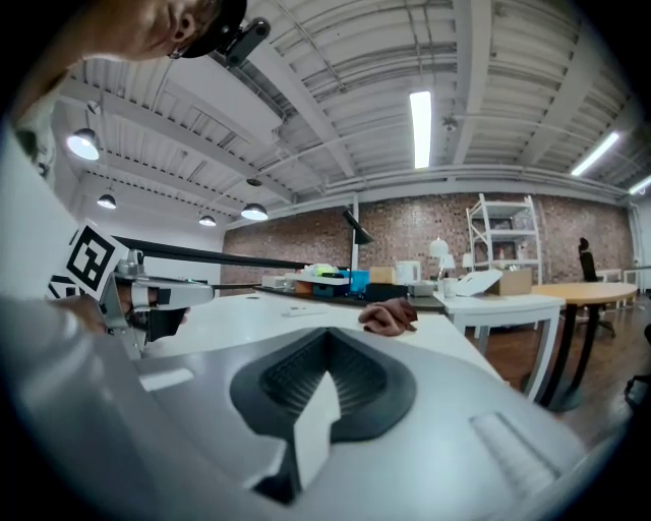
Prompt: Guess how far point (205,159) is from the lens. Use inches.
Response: Close to 80.8 in.

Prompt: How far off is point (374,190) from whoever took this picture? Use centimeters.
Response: Approximately 295.3 cm.

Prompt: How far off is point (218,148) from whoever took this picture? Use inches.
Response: Roughly 82.5 in.

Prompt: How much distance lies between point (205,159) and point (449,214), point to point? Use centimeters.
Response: Close to 443.9 cm.

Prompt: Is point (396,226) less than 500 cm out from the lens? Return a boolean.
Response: true

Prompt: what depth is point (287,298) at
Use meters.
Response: I'd estimate 0.913 m.

